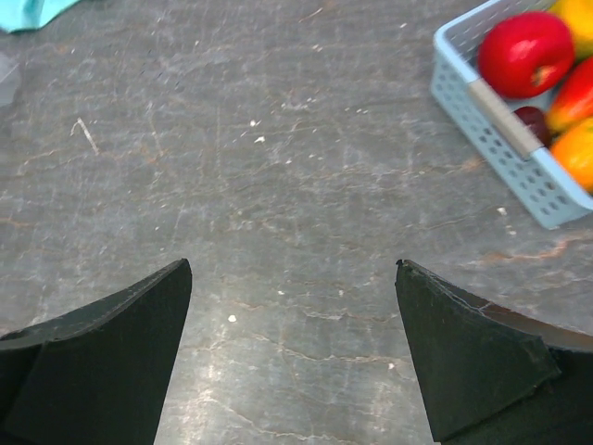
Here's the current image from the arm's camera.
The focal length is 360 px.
As viewed by the camera, the gripper fingers sit, relative to the red fruit at (523, 53), on the left.
With respect to the basket at (500, 120), the fingertips show up on the left side of the frame.
The basket at (500, 120) is the target; the vertical direction the red fruit at (523, 53) needs to travel in the image is down.
